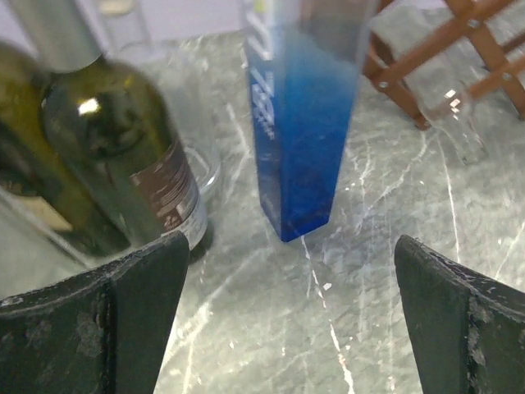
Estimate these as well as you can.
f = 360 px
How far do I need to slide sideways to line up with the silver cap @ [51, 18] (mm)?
110 mm to the left to line up with the silver cap @ [51, 18].
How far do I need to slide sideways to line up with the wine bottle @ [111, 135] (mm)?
107 mm to the left to line up with the wine bottle @ [111, 135].
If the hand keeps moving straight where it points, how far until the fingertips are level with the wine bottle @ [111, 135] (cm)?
Looks like 7.6 cm.
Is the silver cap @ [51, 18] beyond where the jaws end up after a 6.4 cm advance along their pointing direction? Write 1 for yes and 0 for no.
1
